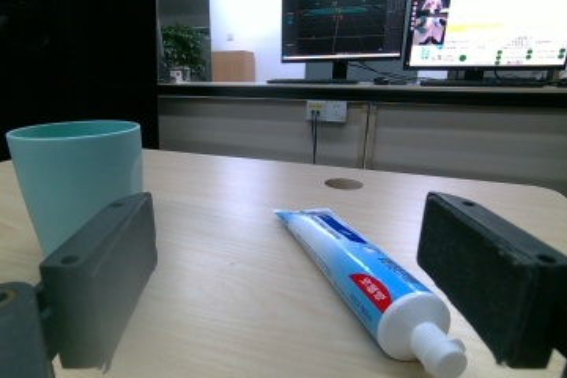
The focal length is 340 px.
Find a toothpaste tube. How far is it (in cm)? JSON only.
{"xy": [361, 276], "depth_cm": 18.7}
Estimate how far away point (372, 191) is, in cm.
41.5
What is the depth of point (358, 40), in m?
1.62
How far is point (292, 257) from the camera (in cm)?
26.6
